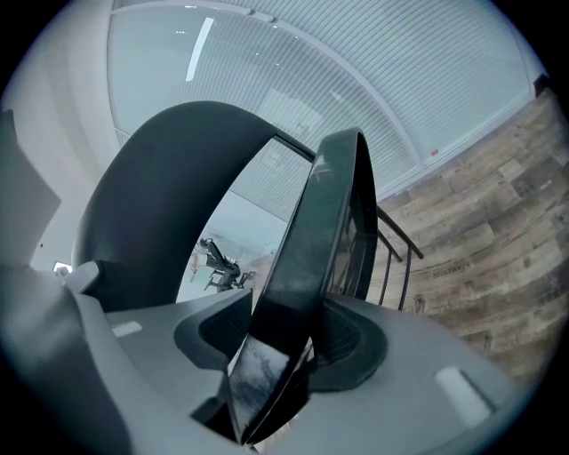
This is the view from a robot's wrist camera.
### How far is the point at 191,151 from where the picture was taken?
151 mm

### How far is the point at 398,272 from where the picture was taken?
543 mm

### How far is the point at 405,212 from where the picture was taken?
634 mm

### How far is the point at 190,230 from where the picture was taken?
162 mm

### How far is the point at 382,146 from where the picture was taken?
569 mm

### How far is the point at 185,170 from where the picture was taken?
150 mm

